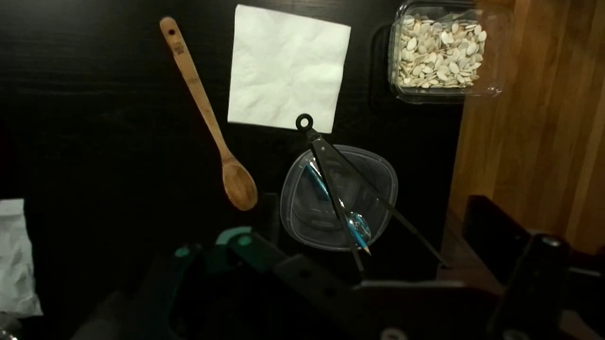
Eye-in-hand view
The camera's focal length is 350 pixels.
Query: Find the blue pencil and give the pixel. Not visible? Then just say 'n/a'.
Result: (357, 236)
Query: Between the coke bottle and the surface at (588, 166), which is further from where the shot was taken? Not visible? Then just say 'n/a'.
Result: n/a
Query: Give a pixel on a white napkin, and its distance along the optical axis in meters. Not visible? Then just say 'n/a'.
Result: (288, 66), 0.52 meters
Query: the depth at the surface at (507, 160)?
Result: 1.49 meters.
